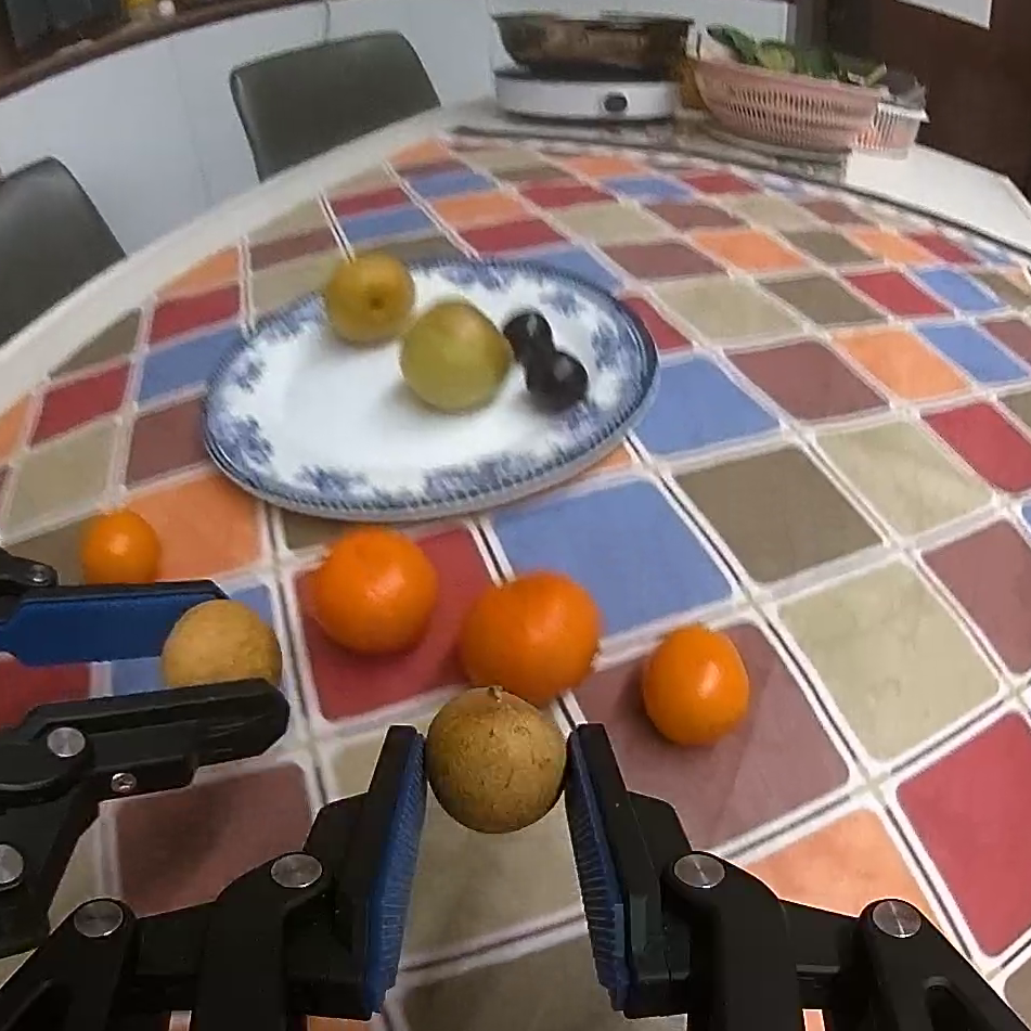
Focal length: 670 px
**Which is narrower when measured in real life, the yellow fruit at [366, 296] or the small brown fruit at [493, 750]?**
small brown fruit

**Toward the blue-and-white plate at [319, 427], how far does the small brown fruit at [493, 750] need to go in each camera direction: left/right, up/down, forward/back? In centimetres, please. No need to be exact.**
8 left, 9 up and 18 forward

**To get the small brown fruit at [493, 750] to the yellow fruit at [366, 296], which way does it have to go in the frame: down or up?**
up

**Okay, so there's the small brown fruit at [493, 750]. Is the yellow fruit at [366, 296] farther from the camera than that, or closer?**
farther

